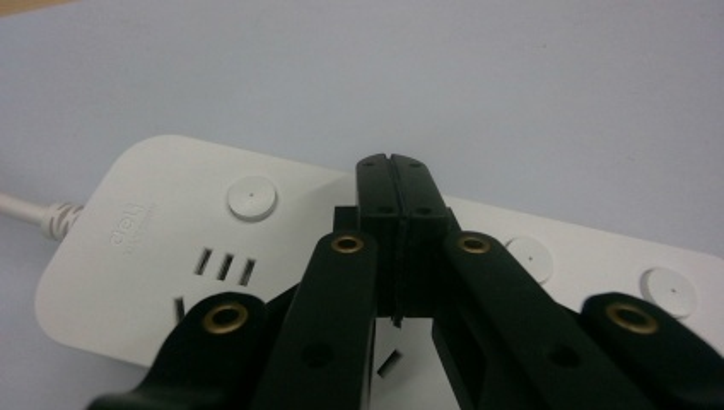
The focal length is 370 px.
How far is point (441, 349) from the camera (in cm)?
8.0
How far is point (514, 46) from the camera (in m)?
0.211
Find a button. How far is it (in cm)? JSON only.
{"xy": [251, 192], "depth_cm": 11.2}
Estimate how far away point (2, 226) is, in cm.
13.7
